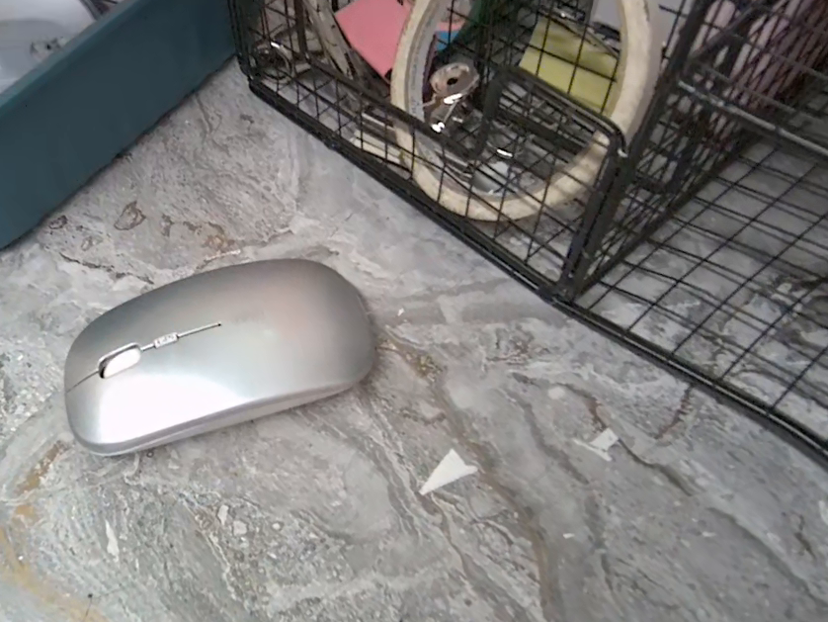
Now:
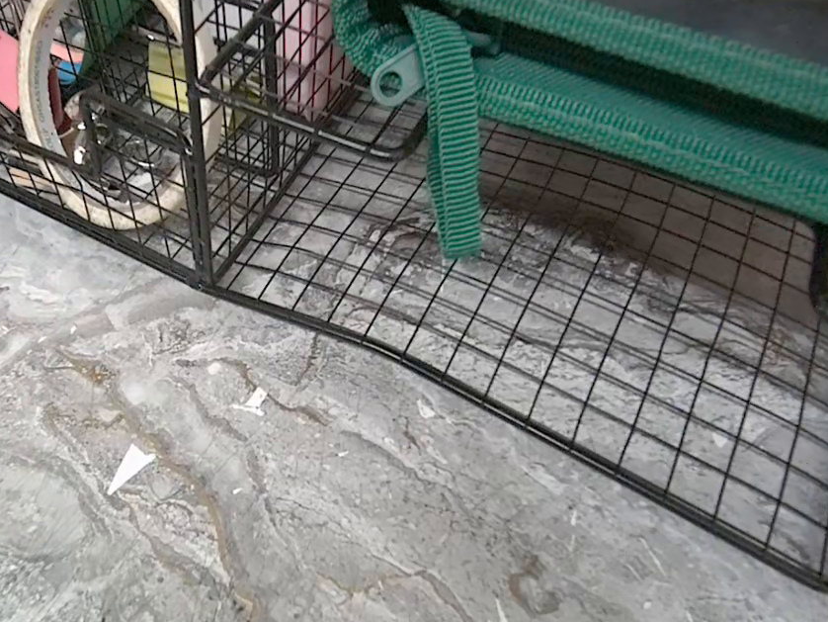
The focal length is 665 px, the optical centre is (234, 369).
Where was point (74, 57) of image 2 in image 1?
[453, 25]
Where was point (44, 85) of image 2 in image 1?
[425, 51]
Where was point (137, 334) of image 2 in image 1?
[471, 334]
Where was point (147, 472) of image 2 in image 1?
[466, 483]
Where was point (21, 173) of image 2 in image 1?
[371, 139]
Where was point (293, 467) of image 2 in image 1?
[642, 530]
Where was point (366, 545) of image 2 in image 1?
out of view
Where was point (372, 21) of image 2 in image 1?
out of view
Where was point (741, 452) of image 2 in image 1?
out of view
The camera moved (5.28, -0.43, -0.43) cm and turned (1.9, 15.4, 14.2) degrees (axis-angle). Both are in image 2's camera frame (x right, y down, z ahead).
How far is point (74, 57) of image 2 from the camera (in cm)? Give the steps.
Same point in image 1: (453, 25)
Lens distortion: small, but non-square pixels can throw off triangulation
Depth by eye: about 28.8 cm
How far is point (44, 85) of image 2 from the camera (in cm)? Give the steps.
Same point in image 1: (425, 51)
Lens distortion: small, but non-square pixels can throw off triangulation
Depth by eye: about 27.2 cm
